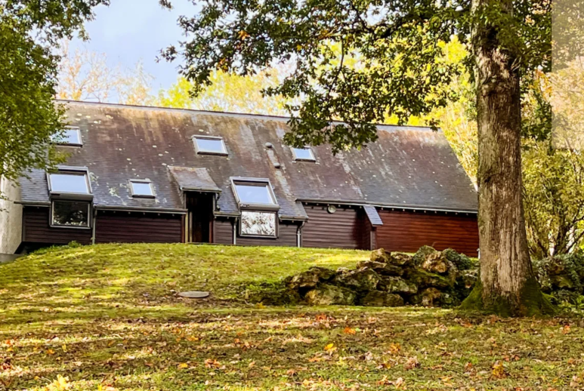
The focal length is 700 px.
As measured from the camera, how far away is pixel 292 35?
492 inches

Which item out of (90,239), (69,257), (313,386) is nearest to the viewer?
(313,386)

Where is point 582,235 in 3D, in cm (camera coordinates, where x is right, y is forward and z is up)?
(1220, 2983, -171)

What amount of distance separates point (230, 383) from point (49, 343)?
3102 millimetres

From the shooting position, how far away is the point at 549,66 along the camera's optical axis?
37.7ft

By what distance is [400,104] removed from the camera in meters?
14.7

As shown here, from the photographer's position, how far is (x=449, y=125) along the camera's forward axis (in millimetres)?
36346

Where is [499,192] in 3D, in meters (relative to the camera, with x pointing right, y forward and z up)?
(3.33, 11.32, 0.05)

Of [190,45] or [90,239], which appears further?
[90,239]

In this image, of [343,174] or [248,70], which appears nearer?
[248,70]

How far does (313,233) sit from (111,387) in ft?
76.0

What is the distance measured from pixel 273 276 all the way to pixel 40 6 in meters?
8.38

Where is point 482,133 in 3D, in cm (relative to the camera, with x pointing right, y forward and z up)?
(313, 1165, 103)

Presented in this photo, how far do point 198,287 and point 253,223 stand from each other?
11.9 m

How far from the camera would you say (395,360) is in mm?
7528

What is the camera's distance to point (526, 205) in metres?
28.5

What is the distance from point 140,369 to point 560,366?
14.2ft

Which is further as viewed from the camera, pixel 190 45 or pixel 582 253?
pixel 582 253

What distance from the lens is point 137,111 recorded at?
32.0 m

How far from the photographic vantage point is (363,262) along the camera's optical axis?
50.3ft

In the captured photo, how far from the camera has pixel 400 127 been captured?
118 feet

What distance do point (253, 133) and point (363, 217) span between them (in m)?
6.64

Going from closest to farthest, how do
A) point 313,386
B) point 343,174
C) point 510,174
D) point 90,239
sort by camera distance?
point 313,386
point 510,174
point 90,239
point 343,174
